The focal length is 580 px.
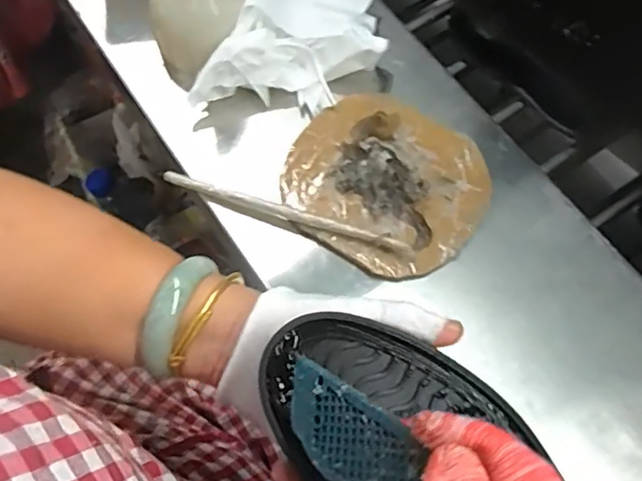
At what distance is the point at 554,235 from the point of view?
456 mm

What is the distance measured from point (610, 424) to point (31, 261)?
1.247 feet

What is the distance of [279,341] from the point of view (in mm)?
259

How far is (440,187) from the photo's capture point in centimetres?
45.7

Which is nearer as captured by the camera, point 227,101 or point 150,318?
point 150,318

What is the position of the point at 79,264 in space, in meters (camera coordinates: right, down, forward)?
(-0.127, 0.013, 0.300)

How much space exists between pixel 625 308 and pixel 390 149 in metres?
0.21

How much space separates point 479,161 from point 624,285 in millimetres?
145

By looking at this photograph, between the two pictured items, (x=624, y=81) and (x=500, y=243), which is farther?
(x=624, y=81)

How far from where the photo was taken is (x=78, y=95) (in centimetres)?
88.7

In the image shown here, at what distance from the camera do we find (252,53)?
0.46m

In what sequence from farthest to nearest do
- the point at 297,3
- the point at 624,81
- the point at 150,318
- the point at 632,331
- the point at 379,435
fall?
the point at 624,81
the point at 297,3
the point at 632,331
the point at 150,318
the point at 379,435

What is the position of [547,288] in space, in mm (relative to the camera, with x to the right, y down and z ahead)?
(170, 36, 440)

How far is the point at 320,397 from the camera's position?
0.24 metres

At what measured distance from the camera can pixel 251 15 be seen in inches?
18.54

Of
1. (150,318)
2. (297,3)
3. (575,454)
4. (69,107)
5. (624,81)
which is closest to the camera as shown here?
(150,318)

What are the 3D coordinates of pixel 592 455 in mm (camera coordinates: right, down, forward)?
(180, 143, 386)

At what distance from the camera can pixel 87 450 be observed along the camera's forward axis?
220 millimetres

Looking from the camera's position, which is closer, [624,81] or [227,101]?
[227,101]

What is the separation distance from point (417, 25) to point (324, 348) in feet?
1.41

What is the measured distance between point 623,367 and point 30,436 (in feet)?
1.26

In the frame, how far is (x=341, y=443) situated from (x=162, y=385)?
12.09 inches

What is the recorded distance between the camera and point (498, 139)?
1.609ft
